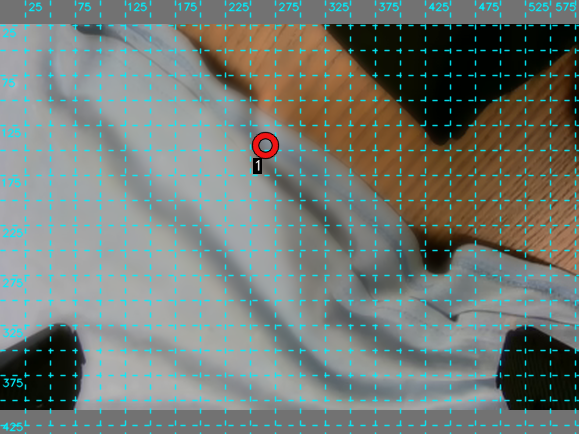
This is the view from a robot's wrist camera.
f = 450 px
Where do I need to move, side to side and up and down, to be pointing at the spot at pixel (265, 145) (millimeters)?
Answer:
left: 12 mm / up: 0 mm
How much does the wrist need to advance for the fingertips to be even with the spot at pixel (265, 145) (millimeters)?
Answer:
127 mm
